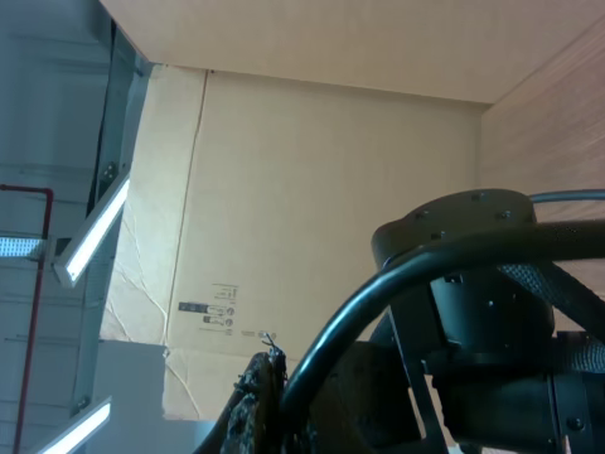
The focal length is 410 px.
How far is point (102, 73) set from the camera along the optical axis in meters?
3.454

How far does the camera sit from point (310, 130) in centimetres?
97.1

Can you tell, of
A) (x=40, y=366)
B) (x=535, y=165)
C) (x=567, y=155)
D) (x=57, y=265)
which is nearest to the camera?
(x=567, y=155)

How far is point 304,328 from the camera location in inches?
36.19

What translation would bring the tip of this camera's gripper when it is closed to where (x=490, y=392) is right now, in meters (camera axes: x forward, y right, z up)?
(0.090, 0.087, -0.041)

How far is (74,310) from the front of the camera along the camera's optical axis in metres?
3.336

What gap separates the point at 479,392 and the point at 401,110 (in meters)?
0.873

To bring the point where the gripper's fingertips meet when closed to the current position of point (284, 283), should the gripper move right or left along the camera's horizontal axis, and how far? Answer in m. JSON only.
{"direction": "left", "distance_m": 0.040}

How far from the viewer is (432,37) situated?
0.661 metres

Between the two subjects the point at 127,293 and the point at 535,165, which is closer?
the point at 535,165

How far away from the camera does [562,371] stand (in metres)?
0.173

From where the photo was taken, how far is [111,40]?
11.103ft

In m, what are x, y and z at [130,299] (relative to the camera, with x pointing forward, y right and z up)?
(0.929, -0.394, -0.166)

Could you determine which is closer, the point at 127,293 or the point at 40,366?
the point at 127,293

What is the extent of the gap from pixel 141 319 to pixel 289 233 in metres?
0.388

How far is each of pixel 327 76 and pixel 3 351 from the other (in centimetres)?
361.1

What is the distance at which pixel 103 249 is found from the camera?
3.528m

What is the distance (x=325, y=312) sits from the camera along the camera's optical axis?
3.026ft

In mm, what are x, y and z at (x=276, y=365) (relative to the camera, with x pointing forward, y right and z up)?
(84, -5, -28)

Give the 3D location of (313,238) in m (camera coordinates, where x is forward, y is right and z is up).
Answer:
(0.943, 0.025, -0.027)

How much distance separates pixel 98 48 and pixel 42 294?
2138 millimetres

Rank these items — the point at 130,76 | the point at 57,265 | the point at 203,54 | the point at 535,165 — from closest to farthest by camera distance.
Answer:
1. the point at 535,165
2. the point at 203,54
3. the point at 57,265
4. the point at 130,76

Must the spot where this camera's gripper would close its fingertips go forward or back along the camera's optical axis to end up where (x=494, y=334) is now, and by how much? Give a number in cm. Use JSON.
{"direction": "forward", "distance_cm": 6.7}

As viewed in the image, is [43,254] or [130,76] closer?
[43,254]

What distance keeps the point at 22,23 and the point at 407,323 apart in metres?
3.968

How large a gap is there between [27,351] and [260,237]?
3176 millimetres

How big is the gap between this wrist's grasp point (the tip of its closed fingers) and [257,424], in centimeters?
3.4
